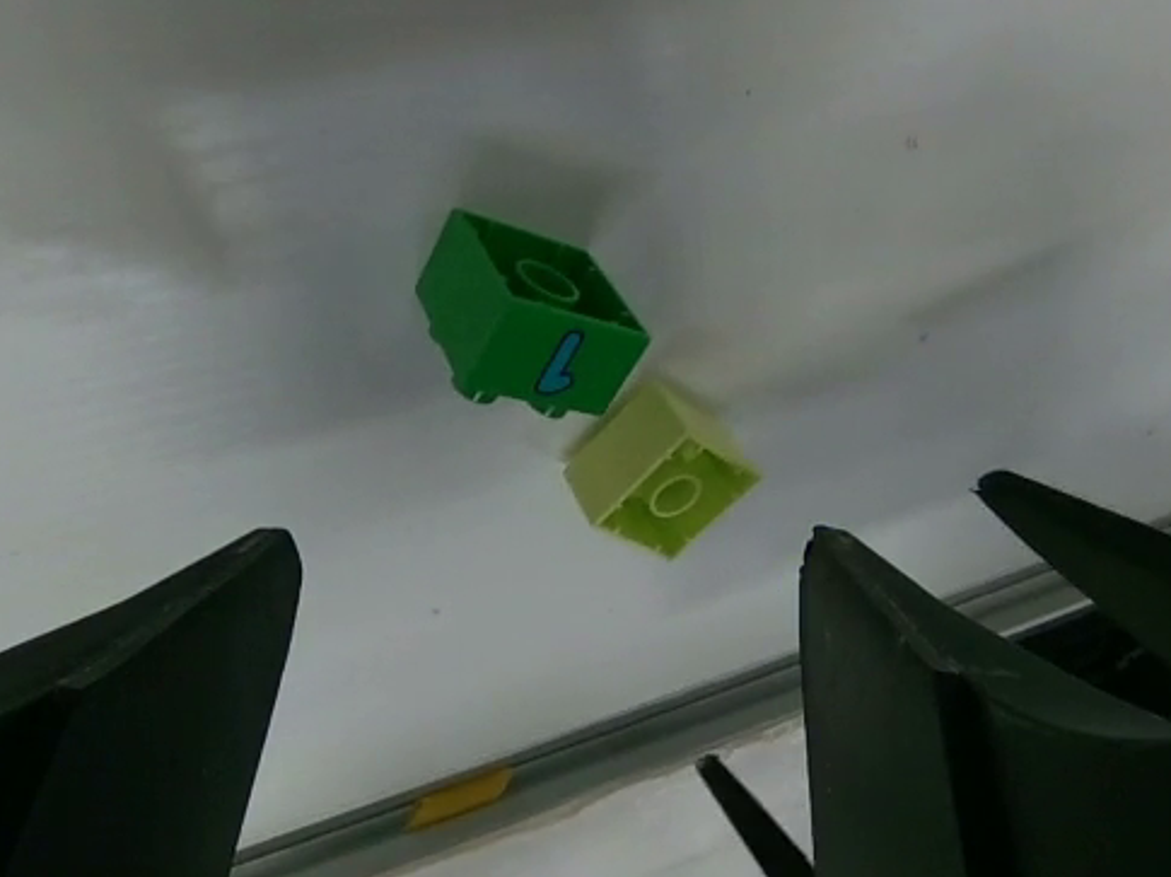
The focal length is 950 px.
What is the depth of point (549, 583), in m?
0.263
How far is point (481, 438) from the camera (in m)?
0.217
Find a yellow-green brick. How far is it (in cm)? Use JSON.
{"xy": [660, 469], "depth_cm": 21.8}
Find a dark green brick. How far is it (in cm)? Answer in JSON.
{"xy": [532, 324], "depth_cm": 16.0}
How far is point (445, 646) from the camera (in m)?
0.265
